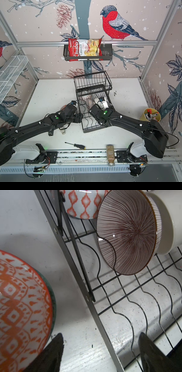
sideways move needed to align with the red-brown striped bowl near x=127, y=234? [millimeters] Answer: Around 52 mm to the right.
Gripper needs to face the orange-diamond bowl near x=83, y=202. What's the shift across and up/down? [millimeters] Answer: It needs 26 mm to the left and 116 mm up.
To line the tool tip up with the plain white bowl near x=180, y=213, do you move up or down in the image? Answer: Move the hand up.
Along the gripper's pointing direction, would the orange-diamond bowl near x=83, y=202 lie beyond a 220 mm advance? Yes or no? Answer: no
